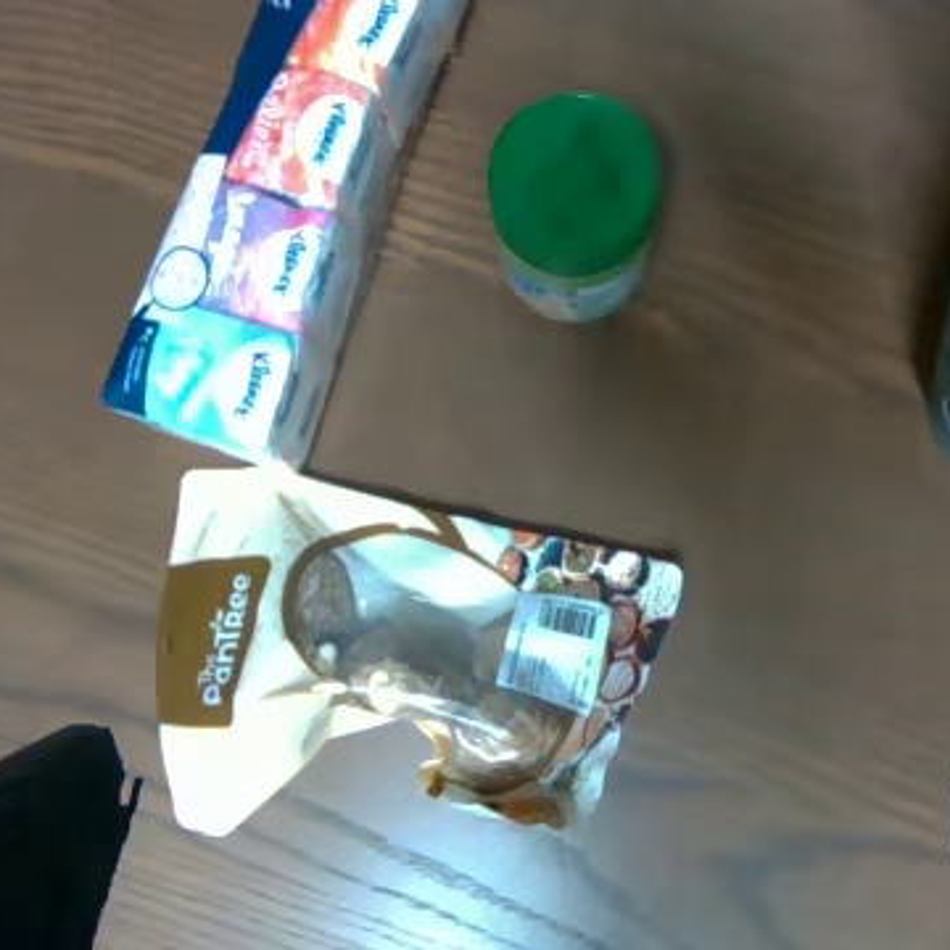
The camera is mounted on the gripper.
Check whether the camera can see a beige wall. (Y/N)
N.
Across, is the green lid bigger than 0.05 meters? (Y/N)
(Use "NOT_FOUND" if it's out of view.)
Y.
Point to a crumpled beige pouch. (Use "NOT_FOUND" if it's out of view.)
[407, 663]
